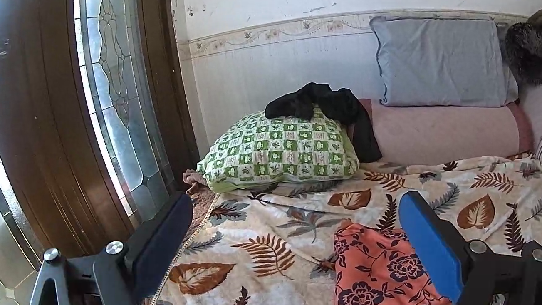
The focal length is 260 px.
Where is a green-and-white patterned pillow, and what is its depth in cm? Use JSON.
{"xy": [261, 151], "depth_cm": 80.1}
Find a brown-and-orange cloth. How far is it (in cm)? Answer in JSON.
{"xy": [383, 288], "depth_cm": 37.3}
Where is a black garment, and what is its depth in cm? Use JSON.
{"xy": [340, 106], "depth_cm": 92.5}
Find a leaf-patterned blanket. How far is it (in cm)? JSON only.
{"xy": [245, 301], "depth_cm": 42.1}
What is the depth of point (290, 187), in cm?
82.9
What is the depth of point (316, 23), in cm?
109.1
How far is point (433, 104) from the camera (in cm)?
91.0
